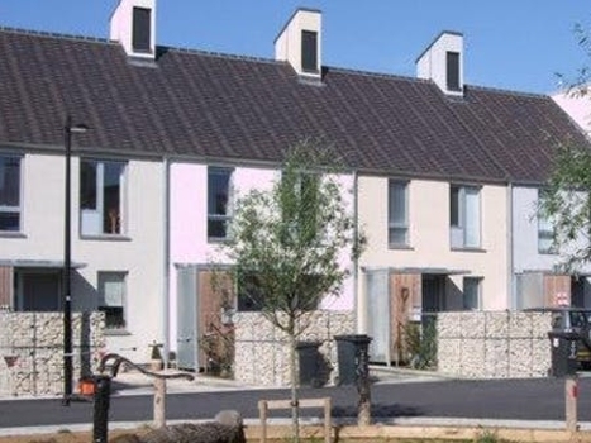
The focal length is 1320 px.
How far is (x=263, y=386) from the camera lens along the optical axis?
28.7 m

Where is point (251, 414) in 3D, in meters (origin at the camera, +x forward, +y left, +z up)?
(21.43, 0.71, -3.12)

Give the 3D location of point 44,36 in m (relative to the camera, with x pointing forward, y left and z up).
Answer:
(38.09, 7.11, 5.27)

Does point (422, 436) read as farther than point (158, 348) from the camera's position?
No

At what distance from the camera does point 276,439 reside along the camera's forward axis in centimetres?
1774

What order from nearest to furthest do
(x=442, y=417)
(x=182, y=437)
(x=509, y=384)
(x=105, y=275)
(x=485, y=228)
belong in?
(x=182, y=437)
(x=442, y=417)
(x=509, y=384)
(x=105, y=275)
(x=485, y=228)

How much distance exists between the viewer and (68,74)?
3687 cm

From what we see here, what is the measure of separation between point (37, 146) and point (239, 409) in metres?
12.8

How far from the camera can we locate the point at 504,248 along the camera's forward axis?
40.2 metres

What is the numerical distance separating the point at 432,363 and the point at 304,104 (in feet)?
32.6

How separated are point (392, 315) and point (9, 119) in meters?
11.3

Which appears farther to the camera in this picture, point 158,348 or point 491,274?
point 491,274

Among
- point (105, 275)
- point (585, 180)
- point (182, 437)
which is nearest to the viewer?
point (585, 180)

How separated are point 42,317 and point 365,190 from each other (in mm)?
13360

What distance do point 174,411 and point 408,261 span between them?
1734cm

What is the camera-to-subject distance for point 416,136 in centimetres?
4115

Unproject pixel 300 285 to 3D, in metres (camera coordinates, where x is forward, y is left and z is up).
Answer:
(18.19, -0.07, -0.88)

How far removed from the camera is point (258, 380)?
1143 inches

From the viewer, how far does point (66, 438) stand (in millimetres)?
17015

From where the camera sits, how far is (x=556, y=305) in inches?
1530

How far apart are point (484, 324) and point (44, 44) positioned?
1499 centimetres

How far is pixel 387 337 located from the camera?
1400 inches

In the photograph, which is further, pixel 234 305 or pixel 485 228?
pixel 485 228
